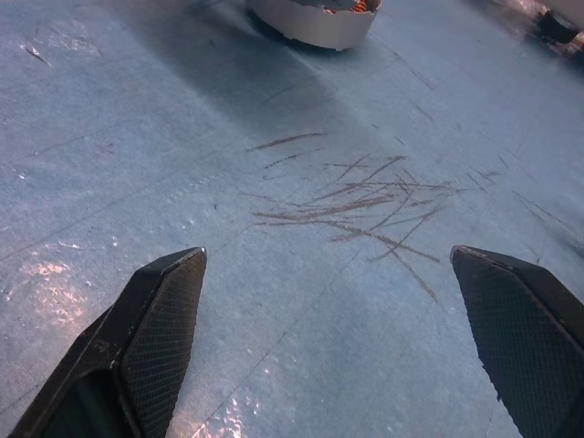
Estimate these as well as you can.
Prompt: I need the actual distance from the spot at [499, 67] to the spot at [452, 374], not the on-screen one. (in centimeters)
Response: 34.0 centimeters

Prompt: Estimate the distance between the camera and the spot at [226, 88]. (in centimeters)
Response: 18.5 centimeters

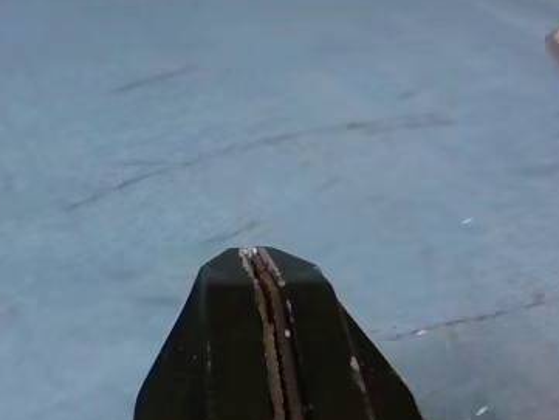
Prompt: I need the actual distance from the spot at [138, 309] to the spot at [106, 369], not the on-screen one. (in centimeters)
Response: 2.1 centimeters

Prompt: Estimate the distance between the camera and the spot at [8, 256]. (in centimeters)
Response: 15.9 centimeters

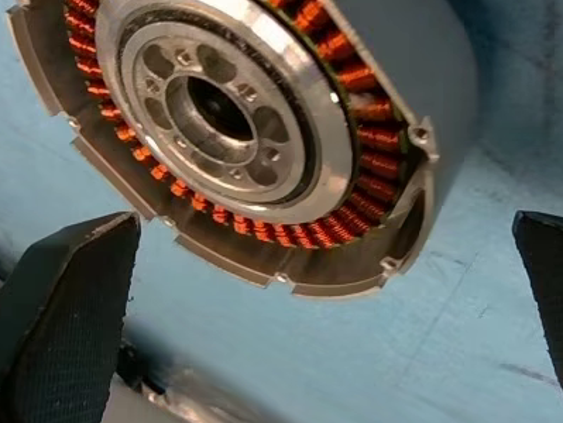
Prompt: I need the actual distance from the spot at [100, 337] to the spot at [483, 298], not the on-screen one. (in centimeters)
Response: 11.1 centimeters

Prompt: Estimate the distance between the camera and the spot at [88, 44]. (in centimeters)
Response: 11.2 centimeters

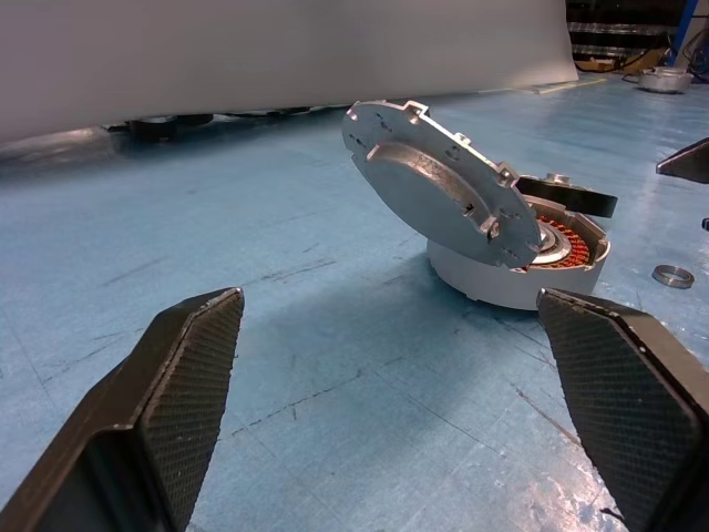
Prompt: I need the actual distance from the spot at [399, 462] to the spot at [675, 441], not the on-screen one. (in centimeters)
Response: 10.0 centimeters

Prompt: Estimate the distance between the camera and the spot at [469, 426]. (in centimeters)
Response: 16.1 centimeters

